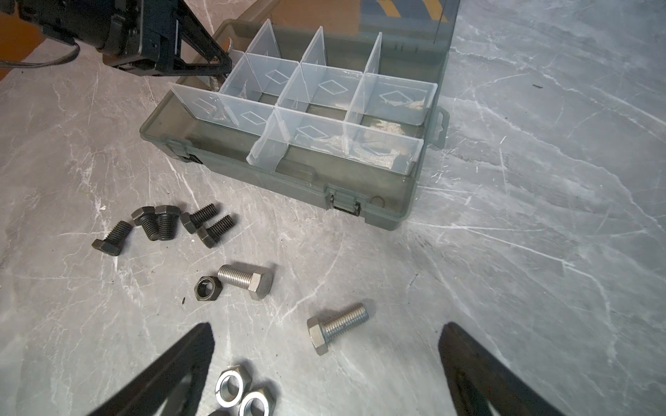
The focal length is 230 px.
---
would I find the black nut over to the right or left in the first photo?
Left.
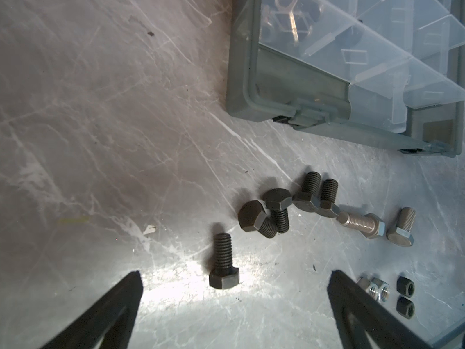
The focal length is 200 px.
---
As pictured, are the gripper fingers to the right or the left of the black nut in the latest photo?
Left.
